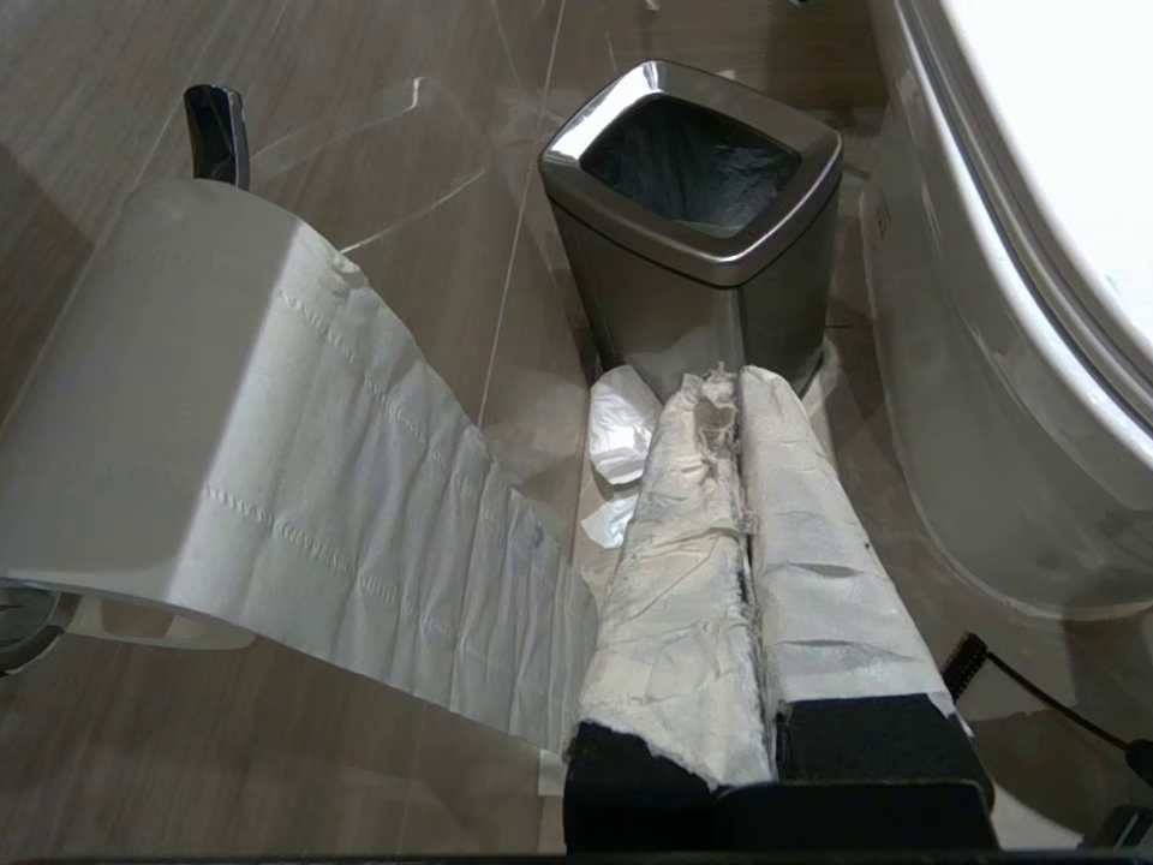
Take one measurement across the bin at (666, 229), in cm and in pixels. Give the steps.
True size: about 24.2 cm
Edges: (555, 219), (833, 245)
Size in pixels = sqrt((833 - 555)^2 + (245 - 219)^2) = 279 px
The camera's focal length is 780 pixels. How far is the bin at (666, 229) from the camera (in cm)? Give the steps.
Distance = focal length * true size / size in pixels = 780 * 24.2 / 279 = 67.7 cm
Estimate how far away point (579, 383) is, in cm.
86.4
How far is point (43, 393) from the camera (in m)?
0.167
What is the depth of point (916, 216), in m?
0.515
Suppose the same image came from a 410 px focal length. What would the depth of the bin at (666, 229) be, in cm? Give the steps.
Distance = focal length * true size / size in pixels = 410 * 24.2 / 279 = 35.6 cm
